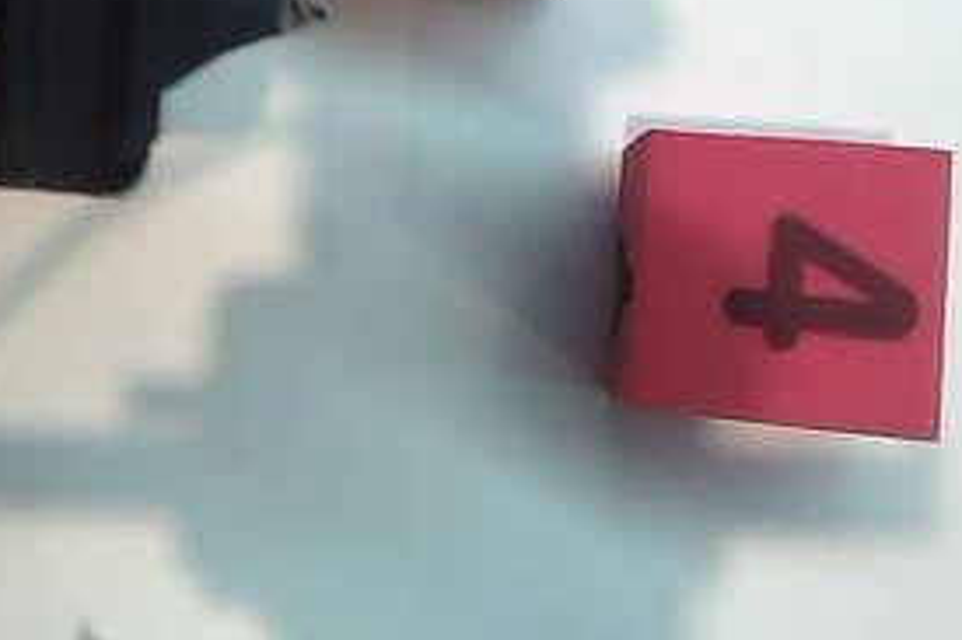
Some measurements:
In this wrist photo, which way must the red block seen at (785, 260) be shifted sideways to sit at the horizontal centre?
left
Would the red block seen at (785, 260) turn out too wide for fingers spreading to 110 mm? (Y/N)
N
